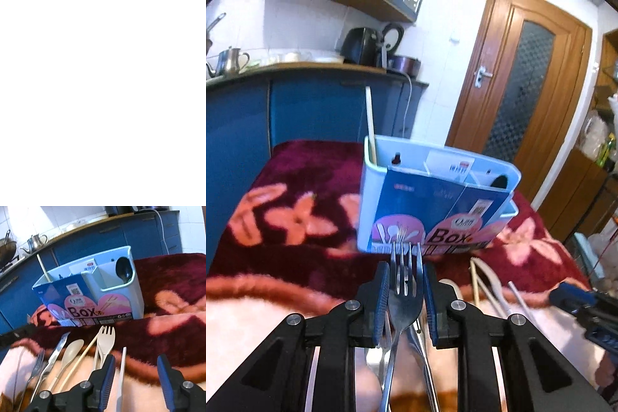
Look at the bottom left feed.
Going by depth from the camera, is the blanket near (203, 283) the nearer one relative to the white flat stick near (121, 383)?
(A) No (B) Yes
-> (A) No
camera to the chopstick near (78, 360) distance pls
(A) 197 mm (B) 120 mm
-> (A) 197 mm
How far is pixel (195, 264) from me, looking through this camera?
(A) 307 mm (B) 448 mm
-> (A) 307 mm
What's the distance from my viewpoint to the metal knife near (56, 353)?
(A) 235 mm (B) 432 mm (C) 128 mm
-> (A) 235 mm
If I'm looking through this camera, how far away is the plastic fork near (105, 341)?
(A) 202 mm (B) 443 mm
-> (A) 202 mm
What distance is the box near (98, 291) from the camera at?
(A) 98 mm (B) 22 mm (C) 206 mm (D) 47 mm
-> (C) 206 mm
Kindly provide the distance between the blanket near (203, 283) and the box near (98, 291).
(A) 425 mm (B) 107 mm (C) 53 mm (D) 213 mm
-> (D) 213 mm
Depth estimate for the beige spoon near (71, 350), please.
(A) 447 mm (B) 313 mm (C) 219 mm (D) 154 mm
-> (C) 219 mm
